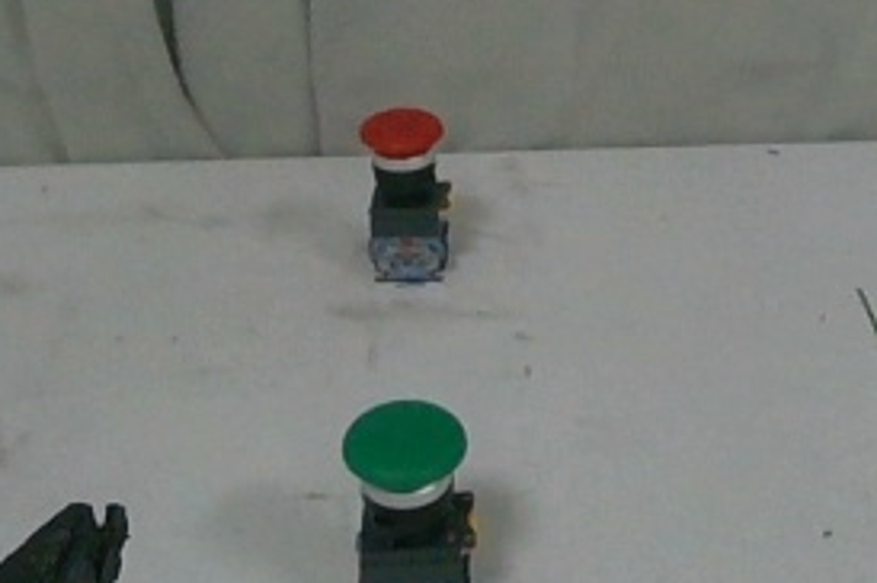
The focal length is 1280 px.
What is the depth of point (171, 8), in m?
0.66
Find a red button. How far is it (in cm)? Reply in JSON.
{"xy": [401, 129], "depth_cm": 57.9}
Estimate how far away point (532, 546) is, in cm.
45.5
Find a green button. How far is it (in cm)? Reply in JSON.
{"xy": [401, 446], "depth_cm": 38.9}
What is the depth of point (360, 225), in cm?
65.2
